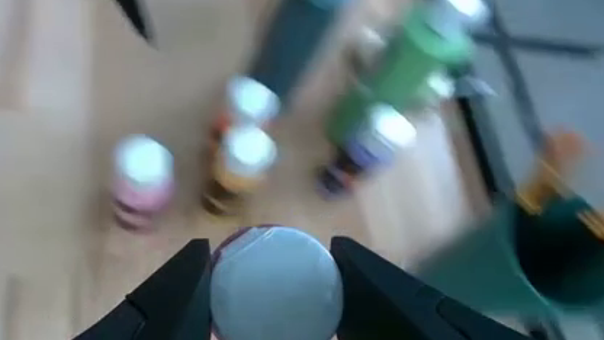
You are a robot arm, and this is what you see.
Relative to my fingers, the tall green bottle near 430,47 is on my right.
Looking through the camera, the tall green bottle near 430,47 is about 30.3 centimetres away.
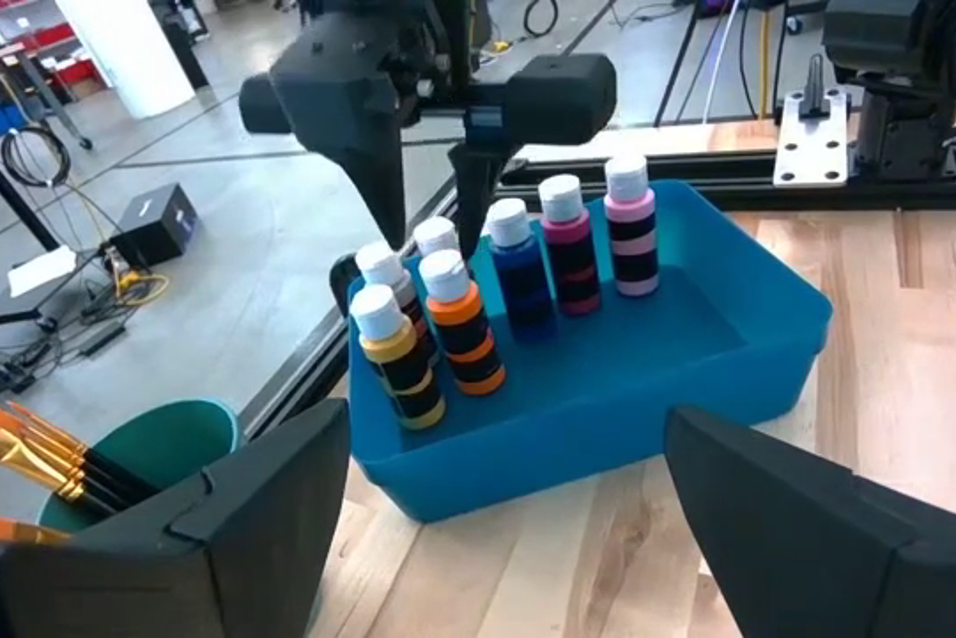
Relative to my fingers, the blue tray near 599,406 is on my right.
Looking through the camera, the small purple bottle near 516,250 is about 37.8 centimetres away.
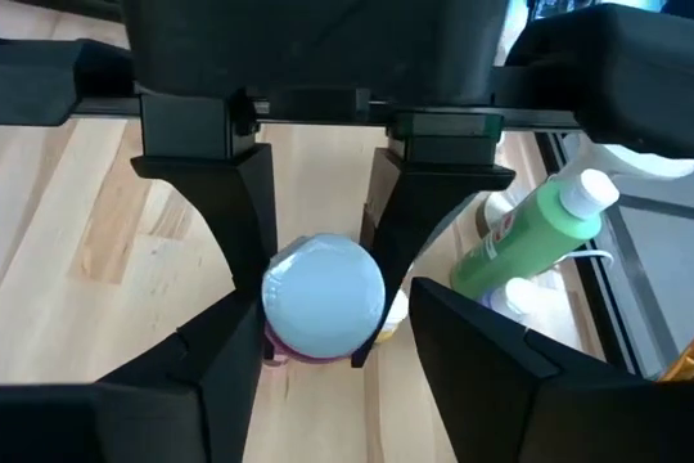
Relative to my fingers, the tall green bottle near 554,220 is on my right.
Looking through the camera, the tall green bottle near 554,220 is about 28.8 centimetres away.
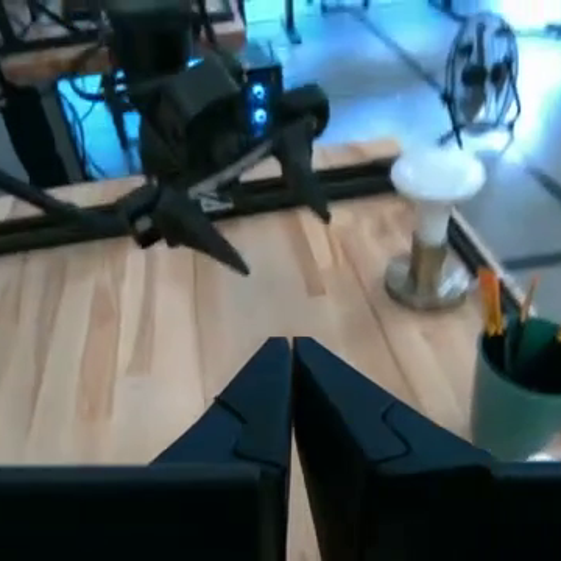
Relative to my fingers, the teal cup near 529,399 is on my right.
Looking through the camera, the teal cup near 529,399 is about 36.8 centimetres away.
